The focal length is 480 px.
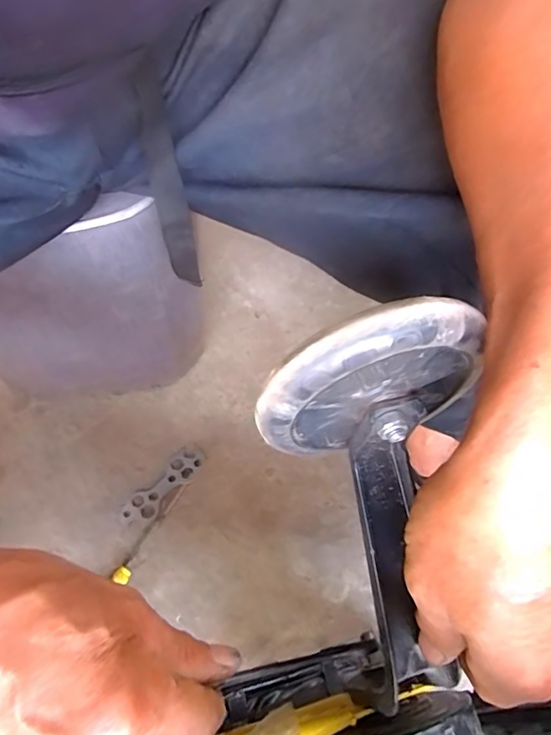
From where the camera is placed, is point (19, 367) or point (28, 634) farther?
point (19, 367)

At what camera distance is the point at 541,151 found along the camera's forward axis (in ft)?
0.564

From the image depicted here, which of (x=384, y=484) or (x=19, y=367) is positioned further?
(x=19, y=367)

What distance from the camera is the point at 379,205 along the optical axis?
27.3 cm

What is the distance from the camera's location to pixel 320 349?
17.5 cm

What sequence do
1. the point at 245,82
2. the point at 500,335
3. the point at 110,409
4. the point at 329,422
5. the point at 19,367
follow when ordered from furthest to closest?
1. the point at 110,409
2. the point at 19,367
3. the point at 245,82
4. the point at 329,422
5. the point at 500,335

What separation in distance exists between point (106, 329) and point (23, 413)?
0.773 feet

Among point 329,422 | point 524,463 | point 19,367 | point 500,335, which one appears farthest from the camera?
point 19,367

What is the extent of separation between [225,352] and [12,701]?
567 mm

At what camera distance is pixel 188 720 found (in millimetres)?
175

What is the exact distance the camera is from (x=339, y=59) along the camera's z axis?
0.274 m

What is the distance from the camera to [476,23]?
195mm

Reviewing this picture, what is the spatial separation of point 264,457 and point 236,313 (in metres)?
0.231

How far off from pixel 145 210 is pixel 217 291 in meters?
0.339

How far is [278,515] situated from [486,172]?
0.492 m

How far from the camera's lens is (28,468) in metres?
0.622

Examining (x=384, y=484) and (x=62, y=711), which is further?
(x=384, y=484)

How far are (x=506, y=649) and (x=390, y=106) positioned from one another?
26.3 cm

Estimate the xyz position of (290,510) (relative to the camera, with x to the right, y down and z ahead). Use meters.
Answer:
(0.018, 0.179, 0.604)

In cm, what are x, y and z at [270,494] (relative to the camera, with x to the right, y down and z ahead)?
(-0.6, 16.1, 61.2)

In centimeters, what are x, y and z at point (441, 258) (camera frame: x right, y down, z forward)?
(9.6, -6.3, 27.8)

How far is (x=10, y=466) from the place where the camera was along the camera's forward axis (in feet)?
2.042

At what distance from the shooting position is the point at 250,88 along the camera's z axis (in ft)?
0.984
